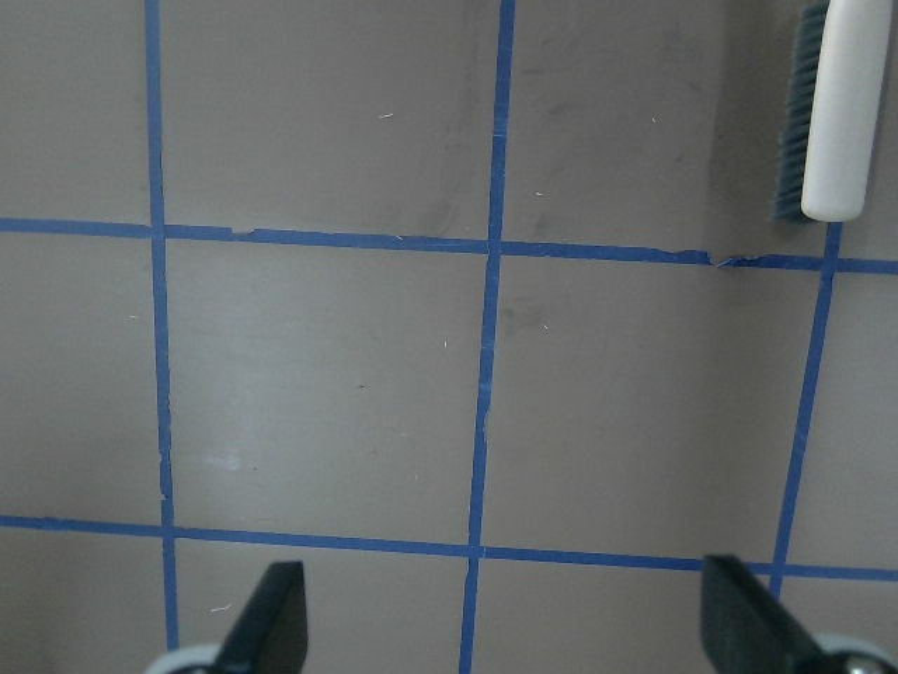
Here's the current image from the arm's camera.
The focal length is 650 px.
What's the left-right separation from the fingertips to the brush handle in centimeters? Just the number. Use signs: + is right. Answer: +22.2
Is the brush handle still farther away than 10 cm along the line the tool tip is pointing? Answer: Yes
According to the camera on the gripper, do we move up or down to point at the brush handle? Answer: up
